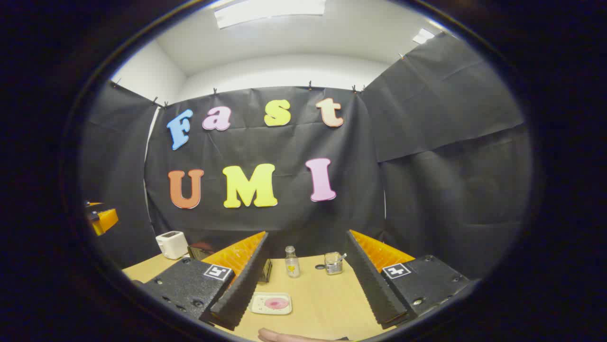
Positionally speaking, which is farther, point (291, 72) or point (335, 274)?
point (291, 72)

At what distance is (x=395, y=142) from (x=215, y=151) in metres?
1.176

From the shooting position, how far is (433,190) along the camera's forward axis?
0.580 m

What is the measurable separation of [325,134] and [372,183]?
50.8 centimetres

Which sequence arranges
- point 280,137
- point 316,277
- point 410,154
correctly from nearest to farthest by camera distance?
1. point 316,277
2. point 410,154
3. point 280,137

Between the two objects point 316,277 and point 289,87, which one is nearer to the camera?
point 316,277

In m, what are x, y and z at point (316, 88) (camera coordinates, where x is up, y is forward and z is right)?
(0.813, 1.079, 0.097)

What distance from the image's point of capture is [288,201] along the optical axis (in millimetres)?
909

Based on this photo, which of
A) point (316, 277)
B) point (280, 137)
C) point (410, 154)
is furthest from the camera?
point (280, 137)

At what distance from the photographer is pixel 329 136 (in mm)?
1014

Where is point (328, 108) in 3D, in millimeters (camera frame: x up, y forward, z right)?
(566, 1042, 181)

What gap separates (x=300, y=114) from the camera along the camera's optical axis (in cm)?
102.4

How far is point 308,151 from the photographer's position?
0.976 m

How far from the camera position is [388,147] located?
91.3cm

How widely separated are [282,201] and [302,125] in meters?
0.591

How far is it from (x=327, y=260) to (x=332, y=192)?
475mm

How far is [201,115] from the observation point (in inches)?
32.11

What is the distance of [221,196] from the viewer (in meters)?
0.822

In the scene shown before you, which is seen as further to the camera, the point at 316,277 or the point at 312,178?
the point at 312,178

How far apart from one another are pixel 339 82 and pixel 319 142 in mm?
830

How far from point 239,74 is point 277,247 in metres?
1.641

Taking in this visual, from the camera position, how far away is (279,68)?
3.724 feet

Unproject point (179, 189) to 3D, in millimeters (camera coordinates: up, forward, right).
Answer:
(-110, 713, -793)
